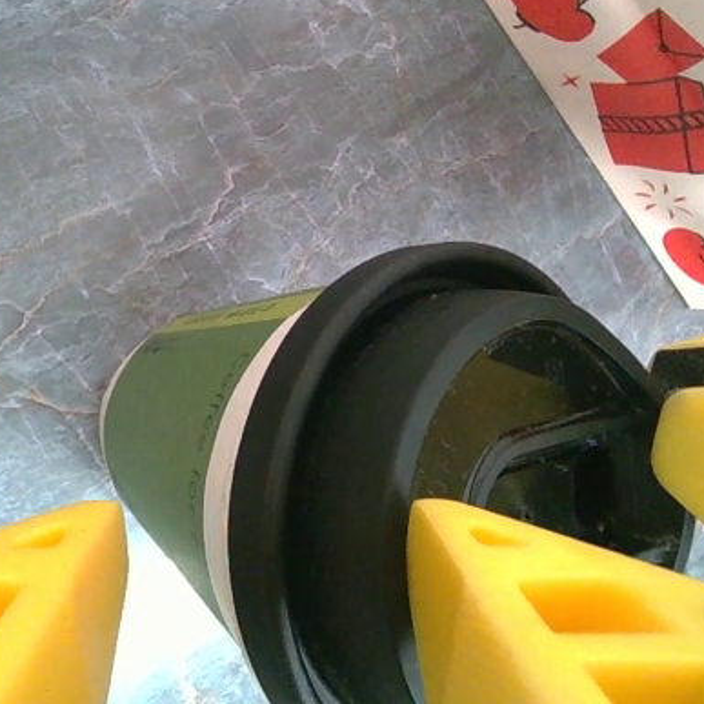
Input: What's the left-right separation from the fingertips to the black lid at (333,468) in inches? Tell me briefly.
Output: About 0.4 inches to the right.
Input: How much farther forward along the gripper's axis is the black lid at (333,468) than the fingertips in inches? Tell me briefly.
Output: About 0.3 inches along the axis.
